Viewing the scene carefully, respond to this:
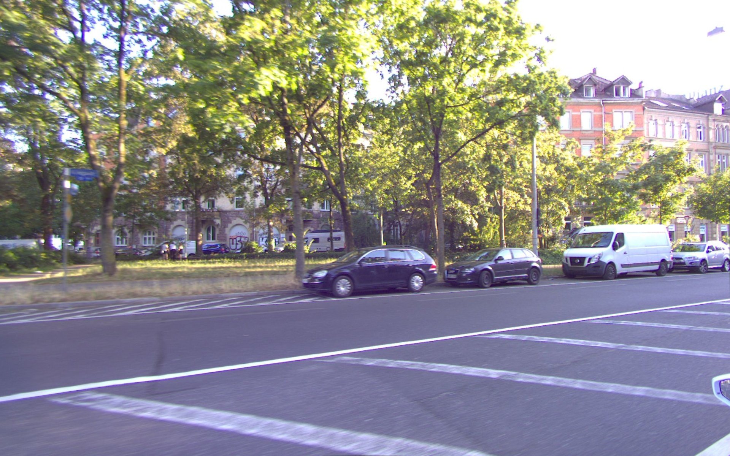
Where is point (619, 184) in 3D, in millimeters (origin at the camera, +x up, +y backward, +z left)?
(2184, -18543, -12494)

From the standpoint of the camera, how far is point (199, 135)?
18.4 metres

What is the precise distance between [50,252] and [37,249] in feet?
11.4

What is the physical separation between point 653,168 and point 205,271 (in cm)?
2616

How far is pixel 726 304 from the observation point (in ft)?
27.3

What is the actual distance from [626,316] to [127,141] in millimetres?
16603

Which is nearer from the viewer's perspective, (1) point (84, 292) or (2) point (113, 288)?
(1) point (84, 292)

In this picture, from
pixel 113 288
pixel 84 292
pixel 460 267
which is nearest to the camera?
pixel 84 292

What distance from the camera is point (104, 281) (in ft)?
37.2

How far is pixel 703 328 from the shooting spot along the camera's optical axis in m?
6.12

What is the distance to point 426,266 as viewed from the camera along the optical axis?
12.3 m

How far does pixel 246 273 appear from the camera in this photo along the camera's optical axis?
12.6 metres

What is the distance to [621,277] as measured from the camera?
15035mm

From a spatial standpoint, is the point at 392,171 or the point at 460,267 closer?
the point at 460,267

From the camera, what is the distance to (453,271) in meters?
13.3

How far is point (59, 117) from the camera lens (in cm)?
1334

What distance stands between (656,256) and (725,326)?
590 inches

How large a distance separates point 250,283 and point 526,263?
33.3 feet

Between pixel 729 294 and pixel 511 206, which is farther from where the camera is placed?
pixel 511 206

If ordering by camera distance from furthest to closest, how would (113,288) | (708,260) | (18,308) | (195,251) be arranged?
(195,251) → (708,260) → (113,288) → (18,308)

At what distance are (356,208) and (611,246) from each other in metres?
27.4

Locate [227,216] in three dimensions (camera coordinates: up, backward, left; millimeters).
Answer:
(1565, -43882, 16387)

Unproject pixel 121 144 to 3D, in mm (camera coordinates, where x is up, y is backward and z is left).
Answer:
(3132, -14069, 9278)
